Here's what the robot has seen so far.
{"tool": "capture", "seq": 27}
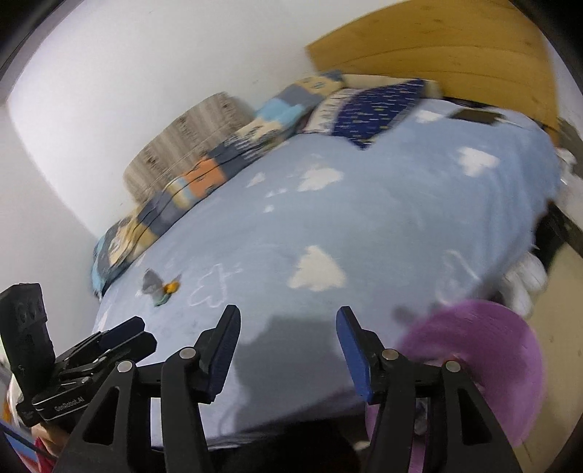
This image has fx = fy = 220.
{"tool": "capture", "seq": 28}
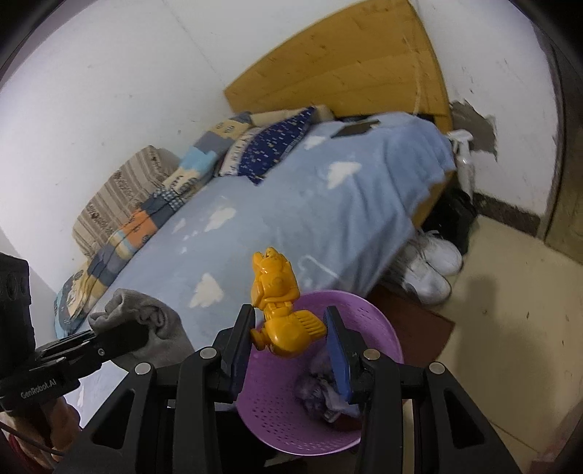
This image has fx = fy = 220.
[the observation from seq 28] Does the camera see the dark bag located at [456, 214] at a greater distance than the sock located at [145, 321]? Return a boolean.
true
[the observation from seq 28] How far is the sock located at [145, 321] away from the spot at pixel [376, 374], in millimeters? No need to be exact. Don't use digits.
one hundred thirty-three millimetres
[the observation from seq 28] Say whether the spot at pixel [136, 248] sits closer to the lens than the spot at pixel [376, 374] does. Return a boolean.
false
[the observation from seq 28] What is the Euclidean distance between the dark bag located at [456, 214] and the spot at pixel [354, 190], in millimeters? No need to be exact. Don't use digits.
three hundred forty-two millimetres
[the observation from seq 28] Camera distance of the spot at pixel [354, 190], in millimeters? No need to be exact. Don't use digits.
four hundred millimetres
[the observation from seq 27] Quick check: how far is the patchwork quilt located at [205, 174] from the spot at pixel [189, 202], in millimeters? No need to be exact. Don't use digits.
one hundred forty-five millimetres
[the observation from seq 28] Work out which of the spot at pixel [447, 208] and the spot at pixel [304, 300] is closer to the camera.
the spot at pixel [304, 300]
